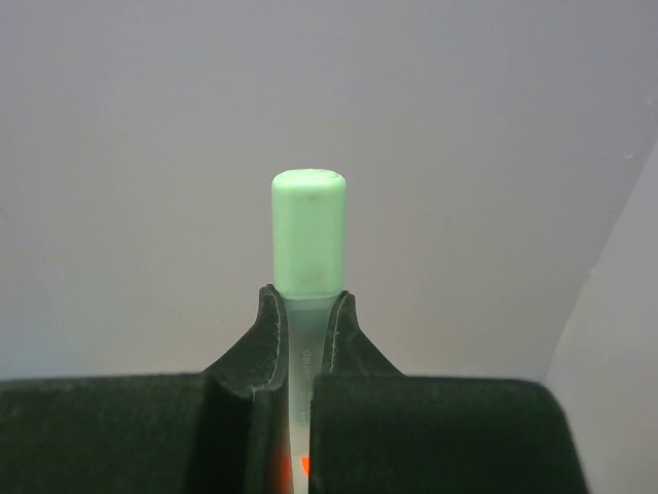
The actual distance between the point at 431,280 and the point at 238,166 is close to 8.4 in.
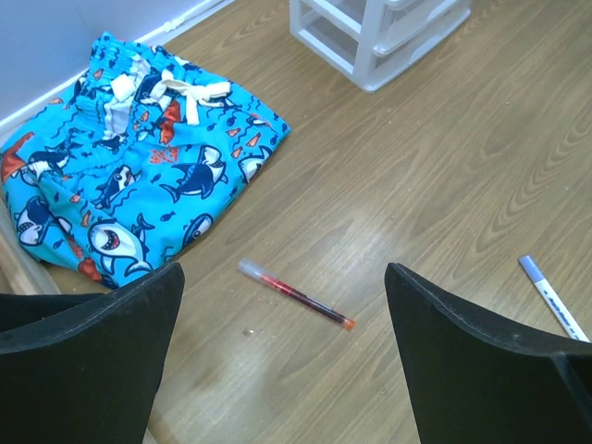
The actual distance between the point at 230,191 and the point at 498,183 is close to 13.1 in.
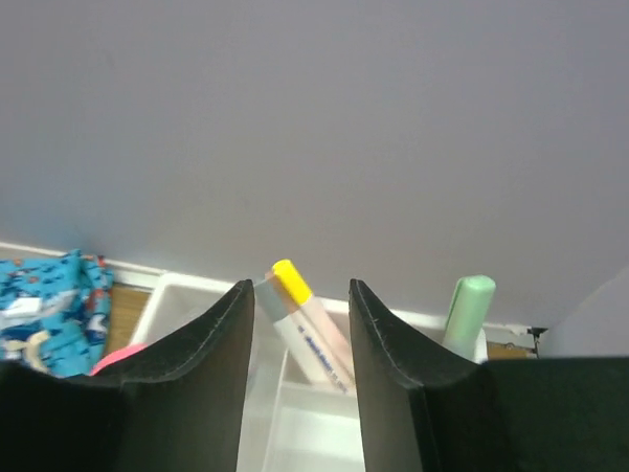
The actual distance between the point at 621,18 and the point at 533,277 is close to 11.9 in.
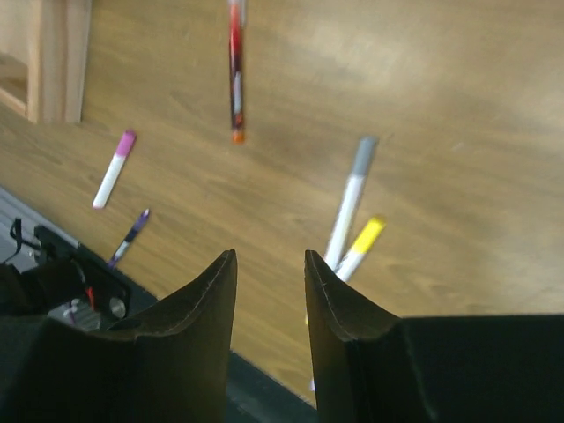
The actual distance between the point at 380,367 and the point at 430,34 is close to 9.7 in.
